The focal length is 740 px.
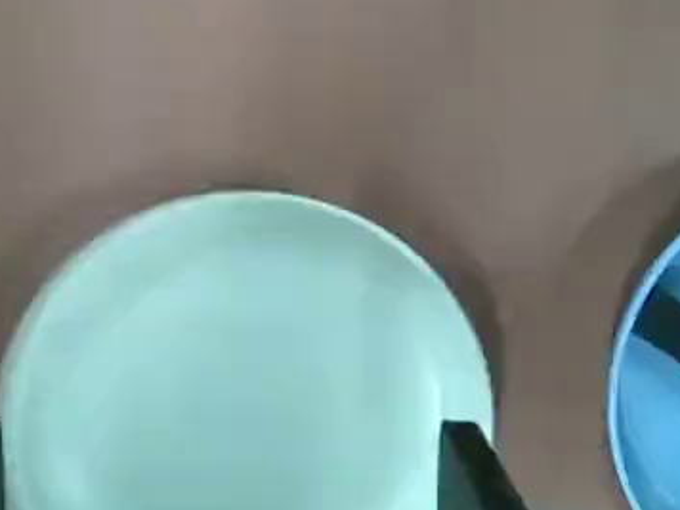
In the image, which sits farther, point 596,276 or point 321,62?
point 596,276

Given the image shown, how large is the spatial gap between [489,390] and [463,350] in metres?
0.021

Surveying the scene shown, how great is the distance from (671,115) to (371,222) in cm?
14.4

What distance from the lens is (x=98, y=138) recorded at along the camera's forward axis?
0.306m

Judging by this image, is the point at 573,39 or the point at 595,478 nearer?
the point at 573,39

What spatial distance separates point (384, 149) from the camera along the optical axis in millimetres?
326

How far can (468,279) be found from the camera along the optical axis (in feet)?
1.121

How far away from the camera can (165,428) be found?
0.323m

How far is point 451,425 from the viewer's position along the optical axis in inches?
5.59

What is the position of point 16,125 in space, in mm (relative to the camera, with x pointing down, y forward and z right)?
(-55, 299, -137)

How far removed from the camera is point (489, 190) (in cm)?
33.6

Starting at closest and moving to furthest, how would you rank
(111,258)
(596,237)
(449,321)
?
1. (111,258)
2. (449,321)
3. (596,237)

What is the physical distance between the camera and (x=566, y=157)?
33.9cm

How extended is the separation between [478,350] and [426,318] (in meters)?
0.026

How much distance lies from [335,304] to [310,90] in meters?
0.093

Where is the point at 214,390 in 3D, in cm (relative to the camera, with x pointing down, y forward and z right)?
(5.9, 32.5, -5.5)

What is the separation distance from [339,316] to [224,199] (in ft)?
0.236

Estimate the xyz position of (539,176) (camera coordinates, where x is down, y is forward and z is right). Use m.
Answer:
(-0.035, 0.339, 0.088)

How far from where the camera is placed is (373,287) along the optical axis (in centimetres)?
32.1

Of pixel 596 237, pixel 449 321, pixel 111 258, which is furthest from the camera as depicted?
pixel 596 237

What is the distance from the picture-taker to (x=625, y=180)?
13.60 inches

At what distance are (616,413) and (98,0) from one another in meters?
0.285

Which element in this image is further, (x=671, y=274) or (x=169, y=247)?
(x=671, y=274)
